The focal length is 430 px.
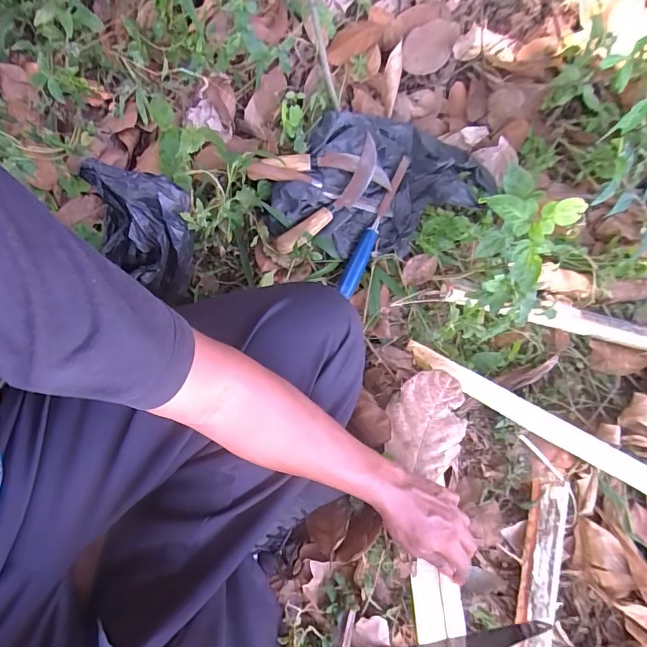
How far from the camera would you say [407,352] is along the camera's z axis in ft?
2.008

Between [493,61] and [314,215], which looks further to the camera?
[493,61]

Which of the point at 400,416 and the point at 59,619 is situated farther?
the point at 400,416

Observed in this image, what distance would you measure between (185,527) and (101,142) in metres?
0.510

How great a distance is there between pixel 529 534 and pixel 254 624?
1.182 ft

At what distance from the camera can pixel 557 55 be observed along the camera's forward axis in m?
0.728

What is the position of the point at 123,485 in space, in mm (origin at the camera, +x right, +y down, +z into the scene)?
(-197, 160, 393)

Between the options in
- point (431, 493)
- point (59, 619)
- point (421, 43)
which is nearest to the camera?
point (59, 619)

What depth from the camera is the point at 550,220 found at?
1.463 feet

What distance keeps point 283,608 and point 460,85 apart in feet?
2.595

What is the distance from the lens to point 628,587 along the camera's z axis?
0.529 m

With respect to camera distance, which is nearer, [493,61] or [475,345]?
[475,345]

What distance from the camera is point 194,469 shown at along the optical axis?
0.411 m

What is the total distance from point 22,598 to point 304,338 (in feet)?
1.121

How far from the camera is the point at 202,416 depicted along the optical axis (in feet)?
1.046

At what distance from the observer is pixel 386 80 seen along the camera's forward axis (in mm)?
690

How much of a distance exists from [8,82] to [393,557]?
0.814m

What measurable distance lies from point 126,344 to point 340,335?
213mm

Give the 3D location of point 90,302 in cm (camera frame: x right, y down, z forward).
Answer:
(-13.0, -1.1, 22.9)

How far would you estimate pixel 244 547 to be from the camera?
0.413 meters

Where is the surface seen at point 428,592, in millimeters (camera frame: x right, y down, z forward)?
(124, 322, 499)

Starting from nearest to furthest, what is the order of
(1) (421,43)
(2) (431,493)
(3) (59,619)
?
(3) (59,619) → (2) (431,493) → (1) (421,43)

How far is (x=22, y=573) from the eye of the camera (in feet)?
1.122
